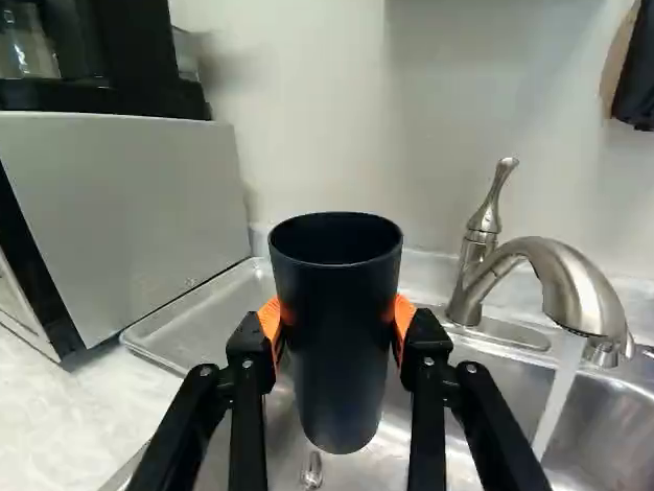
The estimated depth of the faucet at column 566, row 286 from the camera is 18.5 centimetres.
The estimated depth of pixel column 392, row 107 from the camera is 45.7 centimetres.
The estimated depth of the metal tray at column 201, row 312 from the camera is 47.2 centimetres.
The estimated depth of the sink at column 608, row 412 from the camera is 31.5 centimetres.
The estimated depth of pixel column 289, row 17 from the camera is 47.6 centimetres.
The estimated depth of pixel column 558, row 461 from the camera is 35.4 centimetres.
